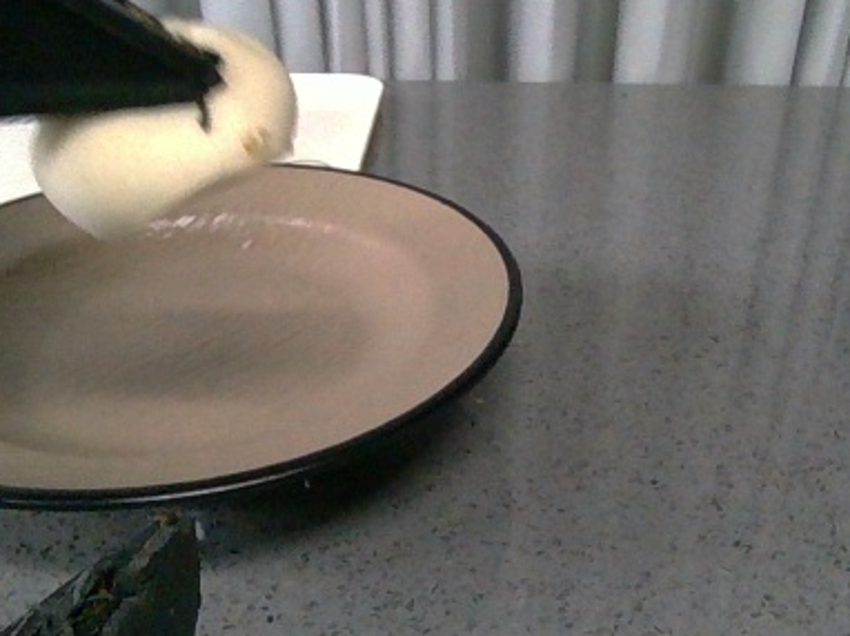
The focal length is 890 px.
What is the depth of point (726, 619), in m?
0.236
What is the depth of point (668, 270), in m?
0.424
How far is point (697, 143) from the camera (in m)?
0.594
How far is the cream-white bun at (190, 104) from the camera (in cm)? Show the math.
Actual size ~ 6.3 cm
Endpoints: (40, 186), (277, 58)
Apparent size = sqrt((277 - 40)**2 + (186 - 58)**2) = 269 px
Depth = focal length * actual size / apparent size = 890 * 6.3 / 269 = 20.8 cm
